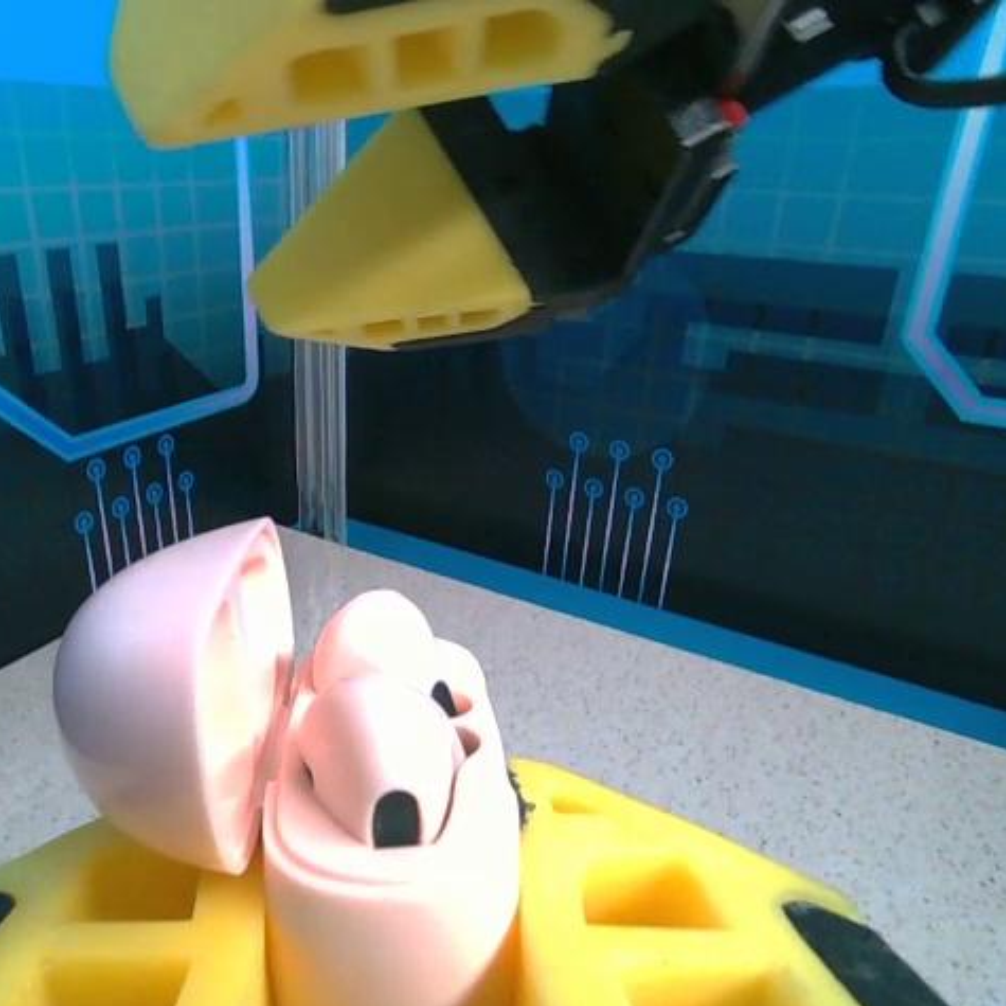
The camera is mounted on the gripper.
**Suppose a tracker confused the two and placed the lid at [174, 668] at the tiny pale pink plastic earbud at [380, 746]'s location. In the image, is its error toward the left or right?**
right

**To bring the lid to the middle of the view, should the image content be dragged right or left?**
right

